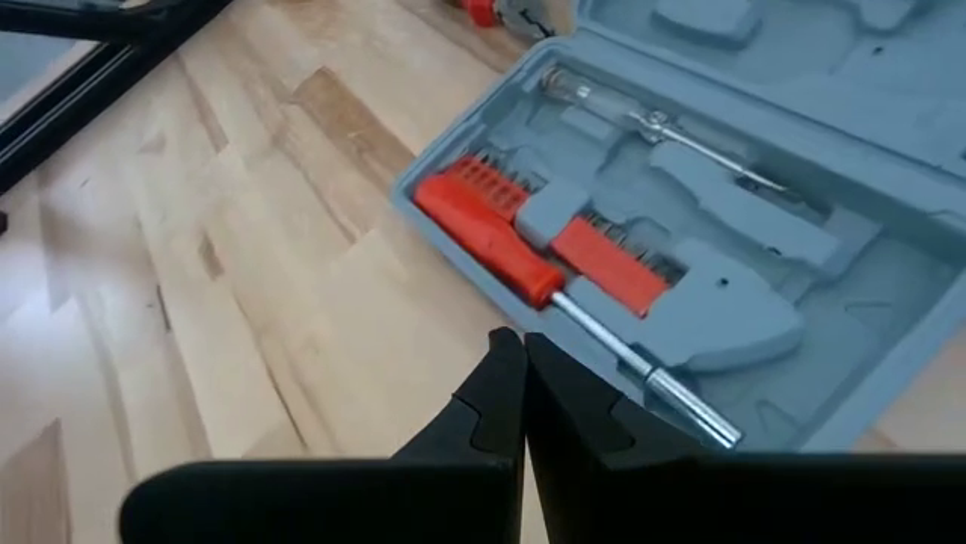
### To line up the gripper with the shaft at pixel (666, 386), which way, left or right, should the gripper be moved in the camera's view?
right

### Pushing it toward the image centre, which direction does the shaft go: left or right?
left

